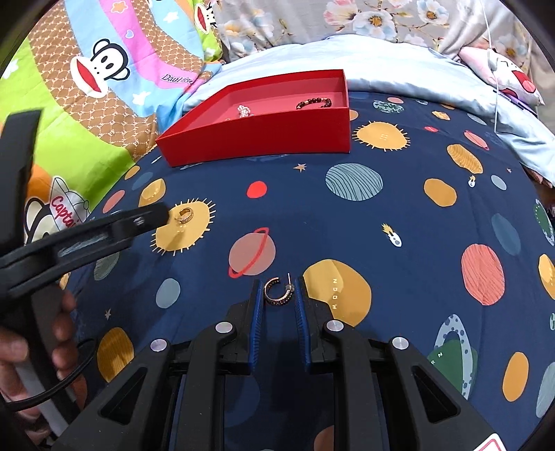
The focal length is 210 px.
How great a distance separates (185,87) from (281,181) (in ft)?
1.69

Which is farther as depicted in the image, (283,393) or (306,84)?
(306,84)

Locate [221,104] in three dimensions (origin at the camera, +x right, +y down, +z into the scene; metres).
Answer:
(-0.113, -0.254, 0.360)

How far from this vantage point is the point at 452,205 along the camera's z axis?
13.5 cm

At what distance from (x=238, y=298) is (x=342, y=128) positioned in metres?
0.17

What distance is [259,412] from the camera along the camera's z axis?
0.280 ft

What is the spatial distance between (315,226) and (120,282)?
0.18 metres

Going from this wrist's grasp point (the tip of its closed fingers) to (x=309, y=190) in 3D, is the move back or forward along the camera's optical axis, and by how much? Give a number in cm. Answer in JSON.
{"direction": "forward", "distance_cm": 4.7}

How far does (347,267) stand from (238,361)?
89 millimetres

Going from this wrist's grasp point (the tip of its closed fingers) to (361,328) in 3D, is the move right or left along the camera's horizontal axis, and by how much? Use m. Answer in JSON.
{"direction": "right", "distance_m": 0.044}

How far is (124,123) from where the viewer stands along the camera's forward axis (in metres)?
0.35

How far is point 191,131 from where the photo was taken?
8.30 inches

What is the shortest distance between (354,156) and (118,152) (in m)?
0.42

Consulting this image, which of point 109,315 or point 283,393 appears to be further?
point 109,315

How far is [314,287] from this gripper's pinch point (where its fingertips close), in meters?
0.02

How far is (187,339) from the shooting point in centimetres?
11.9

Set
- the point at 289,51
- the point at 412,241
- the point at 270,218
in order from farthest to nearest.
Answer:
the point at 289,51
the point at 270,218
the point at 412,241

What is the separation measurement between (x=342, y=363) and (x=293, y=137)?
194 millimetres

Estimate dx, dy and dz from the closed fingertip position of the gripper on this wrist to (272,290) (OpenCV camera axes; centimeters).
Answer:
(-0.5, -0.1, 0.1)

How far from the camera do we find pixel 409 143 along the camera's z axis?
0.636ft

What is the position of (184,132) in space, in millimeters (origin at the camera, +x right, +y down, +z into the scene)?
(-109, -118, 212)

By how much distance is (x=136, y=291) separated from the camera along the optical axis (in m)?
0.15

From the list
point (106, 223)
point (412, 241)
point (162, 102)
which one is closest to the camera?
point (106, 223)

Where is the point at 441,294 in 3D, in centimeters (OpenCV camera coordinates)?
(9.9, 3.7, 10.0)

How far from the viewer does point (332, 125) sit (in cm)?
17.6

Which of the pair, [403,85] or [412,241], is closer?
[412,241]

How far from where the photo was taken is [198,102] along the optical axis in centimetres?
41.1
